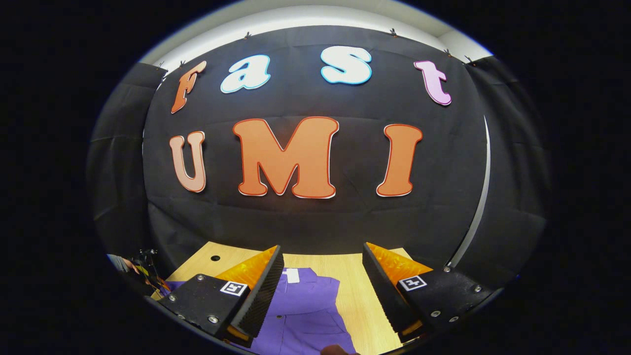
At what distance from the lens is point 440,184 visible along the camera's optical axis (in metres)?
0.529

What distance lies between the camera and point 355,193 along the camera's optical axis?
0.545m

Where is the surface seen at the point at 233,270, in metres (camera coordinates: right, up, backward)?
(-0.062, -0.074, -0.087)

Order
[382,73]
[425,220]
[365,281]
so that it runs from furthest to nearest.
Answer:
1. [425,220]
2. [365,281]
3. [382,73]

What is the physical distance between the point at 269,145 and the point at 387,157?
0.394 m

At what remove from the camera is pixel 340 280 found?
52.1 centimetres

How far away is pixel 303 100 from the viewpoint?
0.443 m

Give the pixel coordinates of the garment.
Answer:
[305,305]

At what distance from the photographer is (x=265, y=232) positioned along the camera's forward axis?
2.101ft

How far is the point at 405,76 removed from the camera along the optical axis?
15.28 inches

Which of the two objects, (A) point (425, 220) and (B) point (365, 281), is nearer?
(B) point (365, 281)

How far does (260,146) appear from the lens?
19.08 inches

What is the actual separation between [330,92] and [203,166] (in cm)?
57.4

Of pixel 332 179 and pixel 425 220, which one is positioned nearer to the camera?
pixel 332 179

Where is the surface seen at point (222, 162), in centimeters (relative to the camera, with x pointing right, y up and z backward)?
(-35.8, 8.5, -51.5)

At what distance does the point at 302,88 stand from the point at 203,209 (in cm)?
71.8

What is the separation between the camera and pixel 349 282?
1.648ft

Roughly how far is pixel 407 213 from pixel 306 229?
1.445ft
